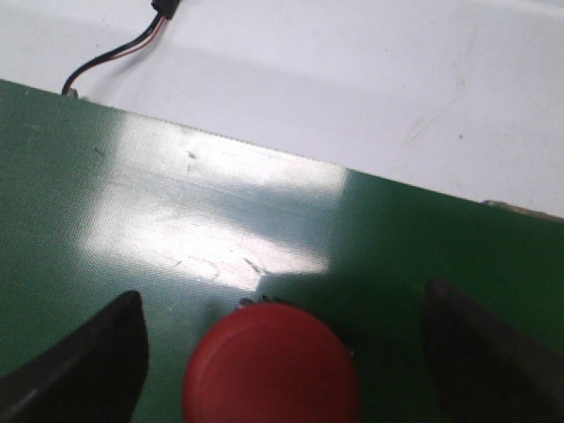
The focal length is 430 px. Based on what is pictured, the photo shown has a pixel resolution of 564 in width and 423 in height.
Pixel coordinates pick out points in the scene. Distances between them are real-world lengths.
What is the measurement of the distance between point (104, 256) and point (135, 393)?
0.081m

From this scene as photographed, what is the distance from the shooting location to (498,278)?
0.537 feet

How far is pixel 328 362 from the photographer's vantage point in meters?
0.103

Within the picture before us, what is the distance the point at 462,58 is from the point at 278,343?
22.8cm

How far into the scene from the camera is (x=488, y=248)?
0.166 metres

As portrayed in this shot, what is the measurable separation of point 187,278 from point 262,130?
11.7 centimetres

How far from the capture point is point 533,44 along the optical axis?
263mm

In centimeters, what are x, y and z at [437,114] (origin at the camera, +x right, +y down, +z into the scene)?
(9.3, -5.1, 25.6)

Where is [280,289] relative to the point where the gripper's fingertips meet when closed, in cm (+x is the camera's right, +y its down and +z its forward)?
(-0.2, 0.2, 5.1)

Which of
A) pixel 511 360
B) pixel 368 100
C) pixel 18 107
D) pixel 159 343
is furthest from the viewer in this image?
pixel 368 100

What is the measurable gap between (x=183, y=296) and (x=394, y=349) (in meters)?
0.082

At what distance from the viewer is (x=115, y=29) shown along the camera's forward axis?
28.1cm

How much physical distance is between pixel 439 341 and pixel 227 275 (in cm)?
8.7

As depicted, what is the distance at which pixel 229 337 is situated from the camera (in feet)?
0.348

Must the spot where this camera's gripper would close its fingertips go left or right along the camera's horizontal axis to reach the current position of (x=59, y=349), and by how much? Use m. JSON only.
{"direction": "left", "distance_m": 0.046}

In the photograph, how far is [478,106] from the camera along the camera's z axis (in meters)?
0.256

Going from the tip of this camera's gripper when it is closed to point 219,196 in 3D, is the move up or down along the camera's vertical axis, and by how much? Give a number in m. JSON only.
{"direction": "up", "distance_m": 0.034}

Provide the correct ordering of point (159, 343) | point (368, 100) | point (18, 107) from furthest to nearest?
point (368, 100), point (18, 107), point (159, 343)

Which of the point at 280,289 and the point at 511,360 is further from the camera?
the point at 280,289

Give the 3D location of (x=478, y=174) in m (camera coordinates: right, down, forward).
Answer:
(0.112, -0.015, 0.245)

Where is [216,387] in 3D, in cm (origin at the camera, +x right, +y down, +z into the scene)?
(-1.5, 4.3, 10.2)

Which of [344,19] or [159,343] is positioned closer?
[159,343]

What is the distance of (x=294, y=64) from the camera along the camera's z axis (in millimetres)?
269

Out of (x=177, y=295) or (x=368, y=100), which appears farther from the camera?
(x=368, y=100)

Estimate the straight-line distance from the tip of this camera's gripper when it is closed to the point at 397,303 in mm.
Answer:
63

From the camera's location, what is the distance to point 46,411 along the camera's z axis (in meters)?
0.069

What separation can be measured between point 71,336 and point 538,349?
0.090 meters
